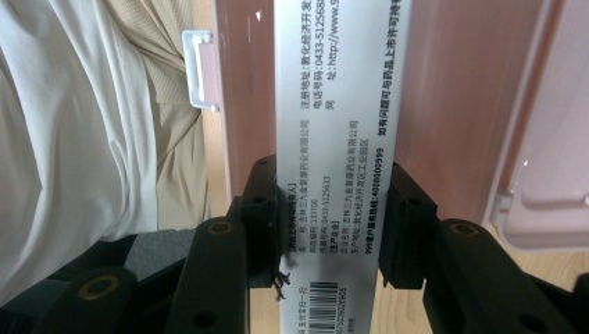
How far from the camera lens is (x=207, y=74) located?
162 mm

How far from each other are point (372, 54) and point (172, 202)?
14.48 inches

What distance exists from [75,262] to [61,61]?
12.08 inches

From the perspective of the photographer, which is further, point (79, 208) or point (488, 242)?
point (79, 208)

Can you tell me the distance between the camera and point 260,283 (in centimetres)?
7.9

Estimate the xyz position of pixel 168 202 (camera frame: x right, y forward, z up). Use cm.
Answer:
(-16.0, 38.6, -4.6)

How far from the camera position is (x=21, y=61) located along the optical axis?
25.1cm

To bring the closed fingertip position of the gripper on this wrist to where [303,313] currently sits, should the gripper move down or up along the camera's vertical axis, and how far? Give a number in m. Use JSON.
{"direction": "down", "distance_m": 0.040}

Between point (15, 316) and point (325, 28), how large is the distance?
602mm

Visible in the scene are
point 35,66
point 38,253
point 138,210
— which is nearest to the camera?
point 35,66

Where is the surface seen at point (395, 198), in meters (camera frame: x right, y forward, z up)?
(0.026, 0.078, -0.008)

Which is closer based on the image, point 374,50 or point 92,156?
point 374,50

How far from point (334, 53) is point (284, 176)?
3.2 centimetres

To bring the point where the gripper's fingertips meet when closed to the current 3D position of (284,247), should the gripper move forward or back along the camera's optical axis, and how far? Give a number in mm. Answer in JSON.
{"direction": "back", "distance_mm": 25}

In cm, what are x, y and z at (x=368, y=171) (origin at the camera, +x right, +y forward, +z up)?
(1.9, 7.8, -0.1)

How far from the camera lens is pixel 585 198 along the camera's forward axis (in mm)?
215

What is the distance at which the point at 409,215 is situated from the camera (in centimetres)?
7.4

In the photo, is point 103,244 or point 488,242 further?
point 103,244

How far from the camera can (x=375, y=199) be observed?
8.1 centimetres

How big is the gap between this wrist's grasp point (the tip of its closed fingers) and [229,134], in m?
0.08

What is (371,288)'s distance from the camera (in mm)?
91

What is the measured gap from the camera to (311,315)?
0.314ft

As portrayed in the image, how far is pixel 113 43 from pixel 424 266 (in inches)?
12.98

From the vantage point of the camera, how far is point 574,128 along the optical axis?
0.664 ft

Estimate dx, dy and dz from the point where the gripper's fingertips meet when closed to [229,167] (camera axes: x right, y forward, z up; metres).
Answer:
(-0.047, 0.067, 0.006)

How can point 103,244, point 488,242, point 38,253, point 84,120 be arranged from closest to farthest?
point 488,242, point 84,120, point 38,253, point 103,244

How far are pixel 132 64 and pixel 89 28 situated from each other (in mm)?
45
